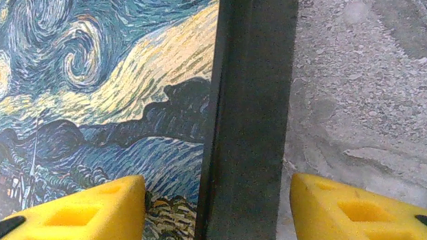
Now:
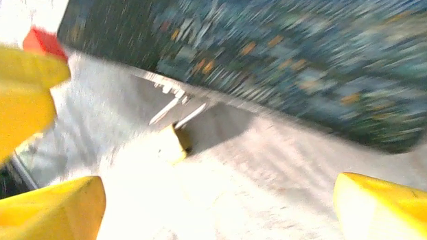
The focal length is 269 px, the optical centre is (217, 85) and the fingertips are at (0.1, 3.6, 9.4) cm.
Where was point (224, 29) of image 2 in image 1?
[41, 190]
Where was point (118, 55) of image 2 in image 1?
out of view
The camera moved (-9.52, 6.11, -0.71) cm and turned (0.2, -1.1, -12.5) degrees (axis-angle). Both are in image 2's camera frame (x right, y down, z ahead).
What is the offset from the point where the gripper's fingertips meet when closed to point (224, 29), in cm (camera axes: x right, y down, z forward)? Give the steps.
Match in image 1: (41, 190)
Lens distortion: small
With the camera's turn undone = (41, 190) rotated by (-0.2, 1.1, 12.5) degrees = (30, 150)
Parallax in x = 30 - 224 = -194 px
Pixels from centre = 30 - 217 = -187 px
Depth = (focal length · move right - pixels from centre · move ahead) / parallax = (269 · (-9.52) - (-187) · (-0.71)) / (-194) = (-2560.88 - 132.77) / (-194) = -2693.65 / (-194) = 13.9 cm
Right of the camera = (x - centre x) · depth / focal length = (224 - 217) · 13.9 / 269 = 0.4 cm
Down from the camera = (y - centre y) · depth / focal length = (29 - 85) · 13.9 / 269 = -2.9 cm
From the fingertips = (right, down, depth) - fingertips = (0.4, -2.9, 13.9) - (0.1, 3.6, 9.4) = (0.3, -6.5, 4.5) cm
Between the fingers? no
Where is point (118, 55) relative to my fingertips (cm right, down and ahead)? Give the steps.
Match in image 1: out of view, so can't triangulate
Estimated depth ≈ 17.2 cm
Right of the camera = (x - centre x) · depth / focal length = (118 - 217) · 17.2 / 269 = -6.3 cm
Down from the camera = (y - centre y) · depth / focal length = (55 - 85) · 17.2 / 269 = -1.9 cm
From the fingertips = (right, down, depth) - fingertips = (-6.3, -1.9, 17.2) - (0.1, 3.6, 9.4) = (-6.4, -5.5, 7.8) cm
Between the fingers? no
